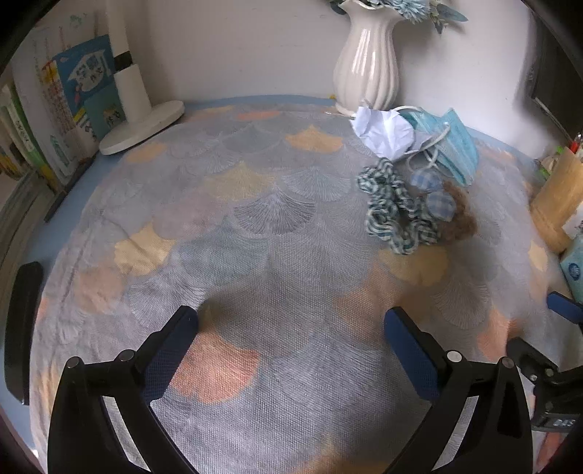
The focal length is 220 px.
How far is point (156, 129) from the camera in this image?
0.774 ft

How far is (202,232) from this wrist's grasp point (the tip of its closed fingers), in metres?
0.07

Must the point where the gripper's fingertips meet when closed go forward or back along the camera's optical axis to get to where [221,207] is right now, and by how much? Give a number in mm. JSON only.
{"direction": "forward", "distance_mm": 24}

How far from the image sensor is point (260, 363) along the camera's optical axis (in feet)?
0.32

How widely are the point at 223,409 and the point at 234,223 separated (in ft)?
0.37

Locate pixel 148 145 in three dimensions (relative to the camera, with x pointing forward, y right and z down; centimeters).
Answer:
(22.2, -17.8, -12.4)

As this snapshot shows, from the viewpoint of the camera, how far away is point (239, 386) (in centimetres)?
9.0

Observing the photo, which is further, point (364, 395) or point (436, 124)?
point (436, 124)

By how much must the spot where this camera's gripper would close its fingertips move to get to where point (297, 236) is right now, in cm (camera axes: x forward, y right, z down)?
(1.0, 0.5, -4.0)

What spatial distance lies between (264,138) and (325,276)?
0.16 m

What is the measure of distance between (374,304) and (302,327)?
0.137 ft

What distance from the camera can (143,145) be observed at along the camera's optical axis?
223 millimetres

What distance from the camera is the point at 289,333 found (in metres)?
0.11

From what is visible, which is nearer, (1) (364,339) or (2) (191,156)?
(1) (364,339)

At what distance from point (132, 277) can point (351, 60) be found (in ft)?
1.02

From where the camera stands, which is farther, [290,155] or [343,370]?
[290,155]

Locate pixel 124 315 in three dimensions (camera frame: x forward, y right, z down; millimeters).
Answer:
(106, -102, 44)

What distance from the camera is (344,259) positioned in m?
0.13

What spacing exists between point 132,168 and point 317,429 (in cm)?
27.9

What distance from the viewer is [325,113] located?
0.823ft

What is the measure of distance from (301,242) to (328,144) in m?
0.12

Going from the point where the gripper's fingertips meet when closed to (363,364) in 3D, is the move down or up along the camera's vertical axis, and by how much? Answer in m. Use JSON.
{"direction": "down", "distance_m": 0.025}

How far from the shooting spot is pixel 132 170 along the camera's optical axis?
0.19 meters

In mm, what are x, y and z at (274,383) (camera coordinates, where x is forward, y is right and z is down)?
(92, -7, 66)

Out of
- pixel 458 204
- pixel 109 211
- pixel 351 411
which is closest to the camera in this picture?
pixel 351 411

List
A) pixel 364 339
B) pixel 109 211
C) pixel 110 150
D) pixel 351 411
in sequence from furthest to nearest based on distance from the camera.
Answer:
pixel 110 150 → pixel 109 211 → pixel 364 339 → pixel 351 411

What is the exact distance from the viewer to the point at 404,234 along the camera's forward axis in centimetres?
12.8
